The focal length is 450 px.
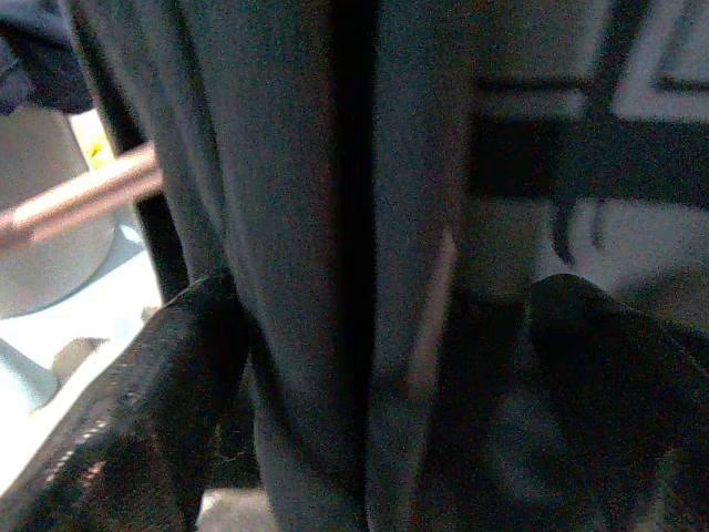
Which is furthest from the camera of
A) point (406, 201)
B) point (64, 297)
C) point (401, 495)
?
point (64, 297)

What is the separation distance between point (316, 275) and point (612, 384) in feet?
0.16

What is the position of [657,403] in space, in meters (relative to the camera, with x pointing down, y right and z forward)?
(0.020, 0.042, 0.061)

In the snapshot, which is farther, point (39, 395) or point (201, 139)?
point (39, 395)

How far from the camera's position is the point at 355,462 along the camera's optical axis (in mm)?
90

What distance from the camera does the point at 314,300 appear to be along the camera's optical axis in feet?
0.23

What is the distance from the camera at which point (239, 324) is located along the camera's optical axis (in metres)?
0.09

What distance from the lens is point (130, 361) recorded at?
0.06m

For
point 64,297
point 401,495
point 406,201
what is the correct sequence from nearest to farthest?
point 406,201
point 401,495
point 64,297

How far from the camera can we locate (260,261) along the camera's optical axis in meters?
0.07

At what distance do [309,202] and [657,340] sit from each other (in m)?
0.06

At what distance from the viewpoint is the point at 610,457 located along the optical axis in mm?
70

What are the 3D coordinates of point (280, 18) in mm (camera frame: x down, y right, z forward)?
(-31, -9, 57)

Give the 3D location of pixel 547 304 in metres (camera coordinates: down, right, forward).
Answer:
(0.009, 0.041, 0.094)

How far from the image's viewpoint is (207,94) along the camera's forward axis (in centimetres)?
6.6

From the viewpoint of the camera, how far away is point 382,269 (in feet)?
0.22

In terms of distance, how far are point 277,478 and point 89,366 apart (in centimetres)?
91.1

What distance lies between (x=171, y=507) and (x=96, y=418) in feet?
0.06

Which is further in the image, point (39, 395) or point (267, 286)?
point (39, 395)

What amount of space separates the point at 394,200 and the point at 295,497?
0.07 metres

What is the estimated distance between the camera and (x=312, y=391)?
0.08 m
